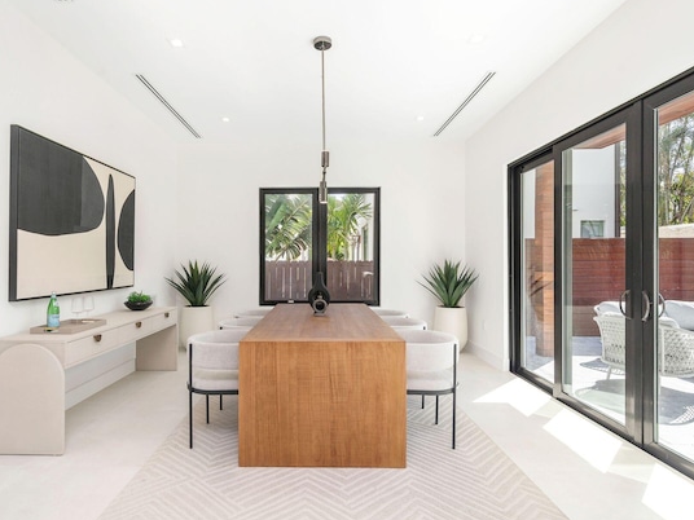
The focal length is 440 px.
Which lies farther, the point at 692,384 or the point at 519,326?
the point at 519,326

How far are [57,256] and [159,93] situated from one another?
1.87 meters

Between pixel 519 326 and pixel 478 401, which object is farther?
pixel 519 326

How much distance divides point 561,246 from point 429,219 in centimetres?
235

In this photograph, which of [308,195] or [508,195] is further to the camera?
[308,195]

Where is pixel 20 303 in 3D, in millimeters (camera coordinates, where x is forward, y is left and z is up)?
(2812, 2139, -284)

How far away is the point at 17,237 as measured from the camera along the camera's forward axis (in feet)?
8.97

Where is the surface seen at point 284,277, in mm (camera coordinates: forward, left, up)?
(5856, 840, -234)

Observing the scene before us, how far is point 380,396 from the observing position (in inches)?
94.7

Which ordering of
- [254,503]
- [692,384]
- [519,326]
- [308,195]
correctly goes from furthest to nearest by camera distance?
[308,195] → [519,326] → [692,384] → [254,503]

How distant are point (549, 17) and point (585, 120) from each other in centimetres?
77

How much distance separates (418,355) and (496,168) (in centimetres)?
306

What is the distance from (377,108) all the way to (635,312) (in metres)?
3.00

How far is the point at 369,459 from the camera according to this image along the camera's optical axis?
2.42m

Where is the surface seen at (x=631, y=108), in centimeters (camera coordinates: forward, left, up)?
(287, -178, 96)

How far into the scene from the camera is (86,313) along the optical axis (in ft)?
11.7

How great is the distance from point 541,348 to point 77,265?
4.09 metres

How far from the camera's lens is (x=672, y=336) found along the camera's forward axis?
2605 millimetres

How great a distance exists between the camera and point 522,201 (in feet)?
15.2

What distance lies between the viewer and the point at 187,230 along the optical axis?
18.9ft

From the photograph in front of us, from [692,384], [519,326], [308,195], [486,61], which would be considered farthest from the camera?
[308,195]

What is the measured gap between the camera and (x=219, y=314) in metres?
5.80

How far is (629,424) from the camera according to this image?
2.88 metres
